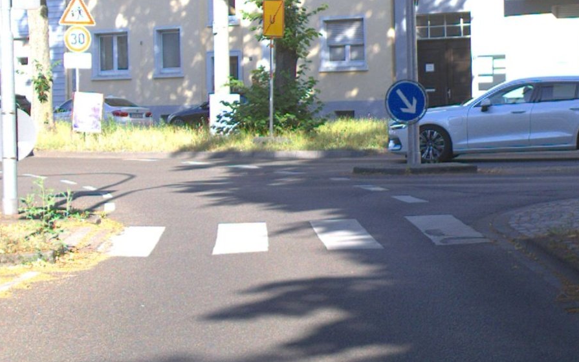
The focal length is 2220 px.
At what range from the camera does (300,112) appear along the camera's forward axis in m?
45.3

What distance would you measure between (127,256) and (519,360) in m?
7.42

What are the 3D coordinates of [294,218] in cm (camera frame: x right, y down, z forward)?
(6, 40, 2363)

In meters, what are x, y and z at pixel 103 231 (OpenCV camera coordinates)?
(-1.85, 0.50, 22.07)

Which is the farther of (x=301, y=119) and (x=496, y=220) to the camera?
(x=301, y=119)

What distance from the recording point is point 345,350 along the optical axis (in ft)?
41.3

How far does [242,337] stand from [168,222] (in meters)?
10.5

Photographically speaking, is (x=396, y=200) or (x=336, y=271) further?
(x=396, y=200)

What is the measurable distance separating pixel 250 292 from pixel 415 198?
10874mm

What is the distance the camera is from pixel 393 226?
21989 mm

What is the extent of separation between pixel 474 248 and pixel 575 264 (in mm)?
2408

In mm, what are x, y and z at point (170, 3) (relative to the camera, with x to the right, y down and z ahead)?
(-3900, -5768, 72370)

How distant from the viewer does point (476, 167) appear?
107ft

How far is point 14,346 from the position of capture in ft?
41.3

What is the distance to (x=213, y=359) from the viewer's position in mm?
12142

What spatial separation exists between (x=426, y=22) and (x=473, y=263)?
47.4 meters

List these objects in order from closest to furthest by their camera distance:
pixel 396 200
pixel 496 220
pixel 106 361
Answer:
pixel 106 361 → pixel 496 220 → pixel 396 200

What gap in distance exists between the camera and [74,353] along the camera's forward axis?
12.4 metres

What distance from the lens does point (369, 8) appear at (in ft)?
218

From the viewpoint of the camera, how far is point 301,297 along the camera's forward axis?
50.1 ft

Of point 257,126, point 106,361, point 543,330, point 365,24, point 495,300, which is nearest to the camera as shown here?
point 106,361

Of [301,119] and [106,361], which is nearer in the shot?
[106,361]

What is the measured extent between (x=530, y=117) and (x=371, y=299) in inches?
890
